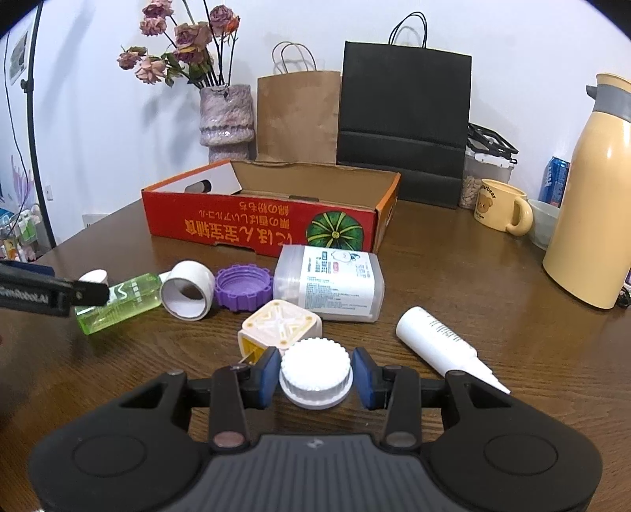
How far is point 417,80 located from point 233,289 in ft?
1.655

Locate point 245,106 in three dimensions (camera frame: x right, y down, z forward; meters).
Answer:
(-0.164, -0.409, 0.573)

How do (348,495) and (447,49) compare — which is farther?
(447,49)

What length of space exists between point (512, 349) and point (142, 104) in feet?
3.564

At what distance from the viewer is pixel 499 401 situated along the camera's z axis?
0.223ft

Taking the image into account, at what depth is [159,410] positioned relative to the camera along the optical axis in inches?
2.48

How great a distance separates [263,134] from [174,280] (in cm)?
54.2

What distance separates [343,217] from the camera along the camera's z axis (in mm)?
272

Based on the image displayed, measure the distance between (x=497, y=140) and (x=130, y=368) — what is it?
719 mm

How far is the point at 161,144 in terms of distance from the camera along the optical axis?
0.754 metres

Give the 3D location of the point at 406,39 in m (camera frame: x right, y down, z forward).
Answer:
(0.201, -0.547, 0.461)

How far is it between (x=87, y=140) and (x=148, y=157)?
40.5cm

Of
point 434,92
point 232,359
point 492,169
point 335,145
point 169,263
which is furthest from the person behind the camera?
point 335,145

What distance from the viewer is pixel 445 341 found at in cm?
18.2

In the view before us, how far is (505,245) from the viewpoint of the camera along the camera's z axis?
396 millimetres

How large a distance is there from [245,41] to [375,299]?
74.2cm

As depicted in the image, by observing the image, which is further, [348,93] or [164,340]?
[348,93]

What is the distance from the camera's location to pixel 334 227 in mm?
281

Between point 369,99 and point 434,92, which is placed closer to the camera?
point 434,92

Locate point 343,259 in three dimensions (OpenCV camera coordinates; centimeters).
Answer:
(2.1, -2.0, 24.0)

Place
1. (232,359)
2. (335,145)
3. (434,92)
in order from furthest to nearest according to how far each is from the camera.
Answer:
(335,145)
(434,92)
(232,359)

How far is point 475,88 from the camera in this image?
478mm

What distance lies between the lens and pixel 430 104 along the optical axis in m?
0.448
